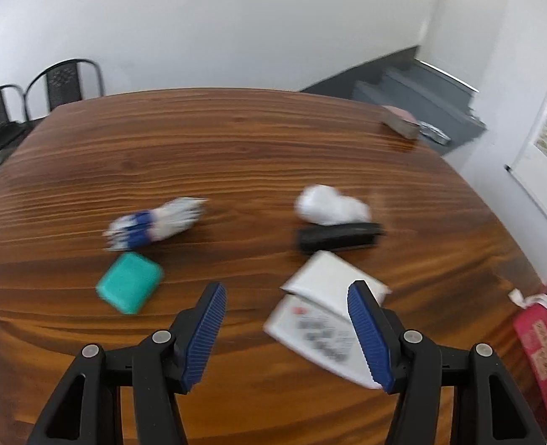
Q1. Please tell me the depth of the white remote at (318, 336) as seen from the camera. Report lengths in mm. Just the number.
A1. 183

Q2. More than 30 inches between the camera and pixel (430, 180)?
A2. no

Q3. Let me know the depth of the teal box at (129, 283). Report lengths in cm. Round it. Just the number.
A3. 19

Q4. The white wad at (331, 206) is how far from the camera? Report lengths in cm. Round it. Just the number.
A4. 26

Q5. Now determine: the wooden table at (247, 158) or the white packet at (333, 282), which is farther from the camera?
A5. wooden table

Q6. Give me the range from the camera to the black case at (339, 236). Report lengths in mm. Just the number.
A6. 250

